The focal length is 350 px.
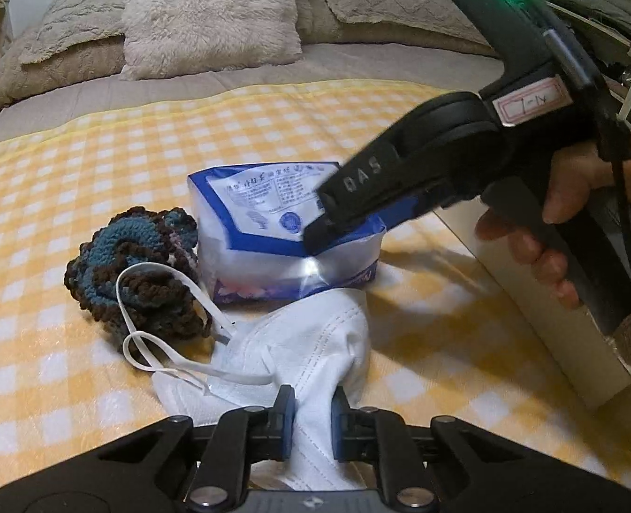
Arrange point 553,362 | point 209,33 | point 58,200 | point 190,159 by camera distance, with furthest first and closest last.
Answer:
point 209,33 > point 190,159 > point 58,200 > point 553,362

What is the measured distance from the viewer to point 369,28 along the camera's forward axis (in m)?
0.814

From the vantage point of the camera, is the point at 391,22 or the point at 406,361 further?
the point at 391,22

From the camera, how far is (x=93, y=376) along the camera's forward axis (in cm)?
15.6

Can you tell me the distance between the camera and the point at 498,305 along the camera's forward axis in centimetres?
23.7

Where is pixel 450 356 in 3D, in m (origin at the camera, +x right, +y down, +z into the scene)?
(0.086, 0.061, 0.202)

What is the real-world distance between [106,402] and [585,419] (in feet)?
1.008

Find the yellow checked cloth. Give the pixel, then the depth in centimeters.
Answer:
[55,157], 32.6 centimeters

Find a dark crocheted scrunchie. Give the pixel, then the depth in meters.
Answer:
(134,270), 0.155 meters

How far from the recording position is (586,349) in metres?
0.179

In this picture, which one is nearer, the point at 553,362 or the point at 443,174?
the point at 443,174

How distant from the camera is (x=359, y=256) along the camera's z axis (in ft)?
0.690

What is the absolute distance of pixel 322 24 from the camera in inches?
30.01

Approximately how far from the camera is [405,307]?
0.228m

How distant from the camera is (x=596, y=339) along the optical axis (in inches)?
6.70

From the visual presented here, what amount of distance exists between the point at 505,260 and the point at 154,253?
0.241 metres

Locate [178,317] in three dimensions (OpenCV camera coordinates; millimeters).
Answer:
(-69, 29, 165)

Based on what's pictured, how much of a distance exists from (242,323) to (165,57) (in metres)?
0.600

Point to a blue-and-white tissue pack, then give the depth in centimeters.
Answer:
[265,214], 19.4 centimeters

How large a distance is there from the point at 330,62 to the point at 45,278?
65.1 cm

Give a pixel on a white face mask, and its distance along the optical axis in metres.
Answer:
(304, 345), 0.153 metres
